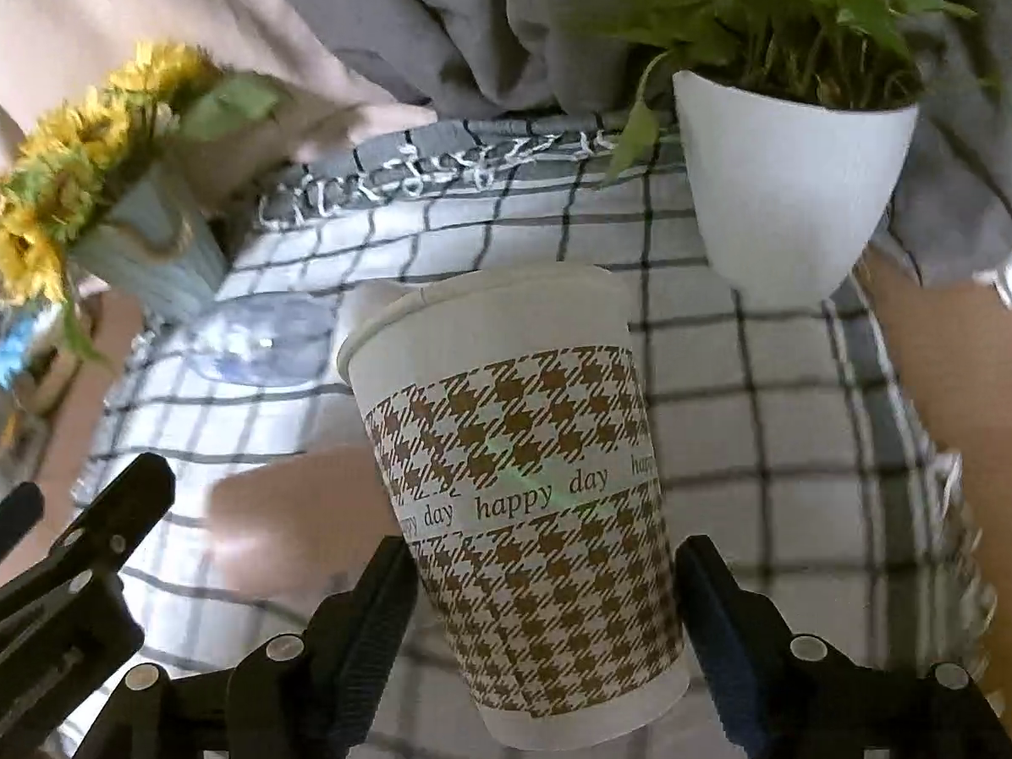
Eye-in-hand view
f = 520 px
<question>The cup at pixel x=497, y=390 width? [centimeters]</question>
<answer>5.2 centimetres</answer>
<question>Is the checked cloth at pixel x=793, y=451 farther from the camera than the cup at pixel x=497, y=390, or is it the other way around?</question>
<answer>The checked cloth</answer>
